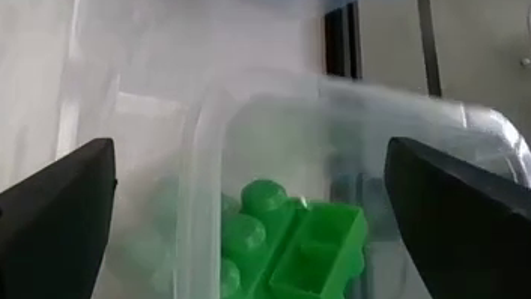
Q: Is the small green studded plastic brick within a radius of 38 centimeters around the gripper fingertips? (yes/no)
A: yes
